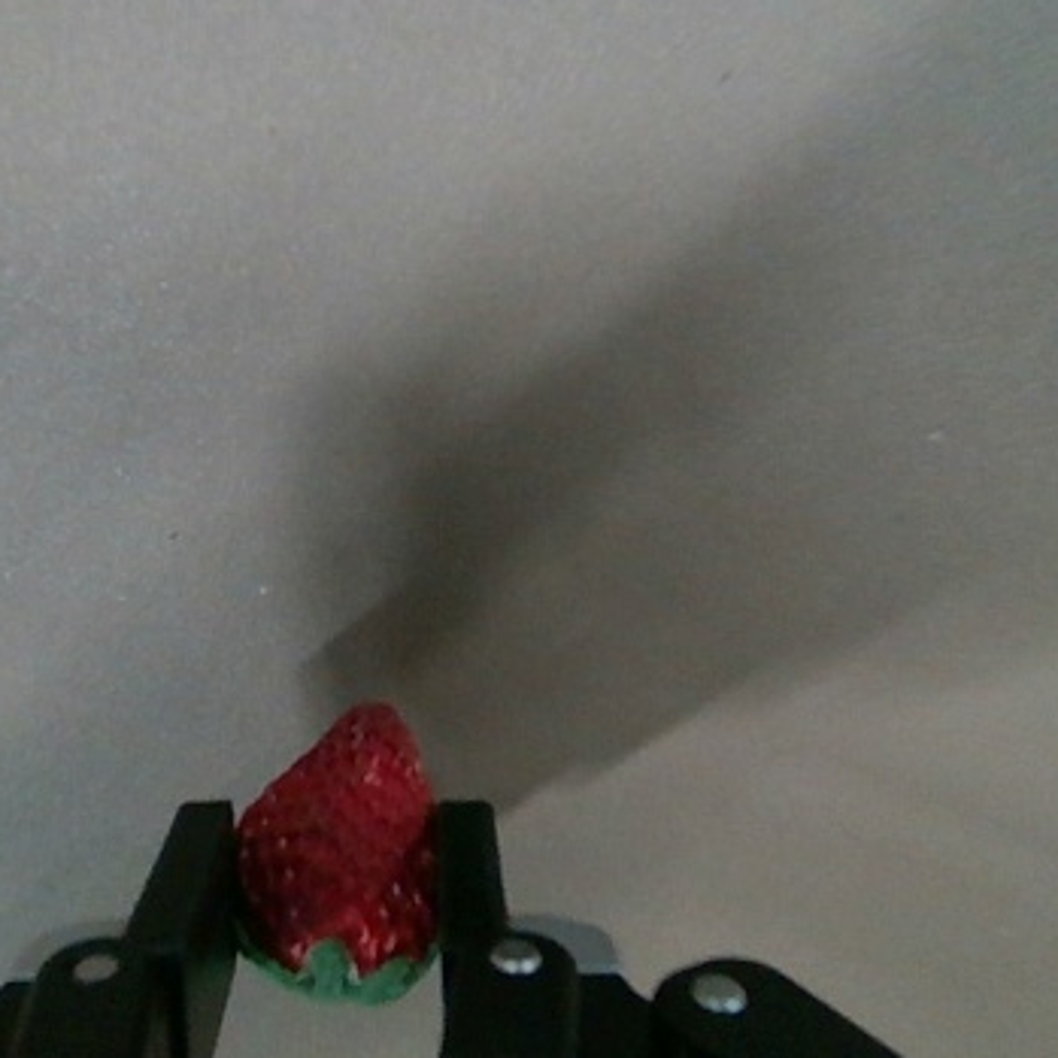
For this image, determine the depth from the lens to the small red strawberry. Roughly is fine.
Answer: 145 mm
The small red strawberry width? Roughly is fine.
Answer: 24 mm
